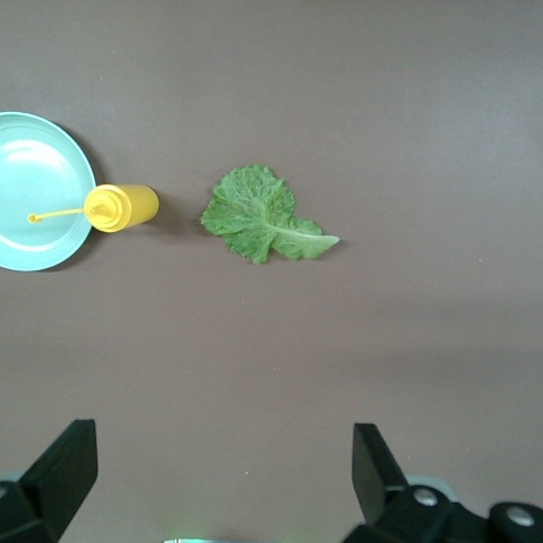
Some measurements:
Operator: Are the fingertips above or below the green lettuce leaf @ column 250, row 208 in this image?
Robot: Below.
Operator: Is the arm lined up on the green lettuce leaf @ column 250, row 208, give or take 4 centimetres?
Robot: No.
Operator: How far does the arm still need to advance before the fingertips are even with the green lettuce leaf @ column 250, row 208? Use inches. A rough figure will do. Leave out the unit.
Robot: 16
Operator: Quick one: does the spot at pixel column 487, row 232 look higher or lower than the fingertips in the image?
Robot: Higher.
